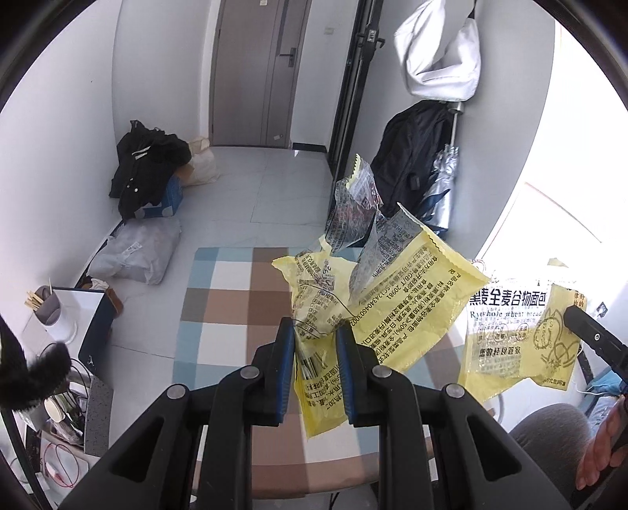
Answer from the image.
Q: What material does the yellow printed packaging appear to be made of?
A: Thin plastic film
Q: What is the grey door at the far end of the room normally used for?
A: It is normally used to enter or leave a room and to close it off.
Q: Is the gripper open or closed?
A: Partly open
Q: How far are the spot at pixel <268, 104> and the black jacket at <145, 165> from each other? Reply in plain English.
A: They're about 1.595 meters apart.
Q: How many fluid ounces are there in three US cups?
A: There are 24 US fluid ounces in three US cups.
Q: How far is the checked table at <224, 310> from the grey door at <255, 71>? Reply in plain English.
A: roughly 2.350 meters
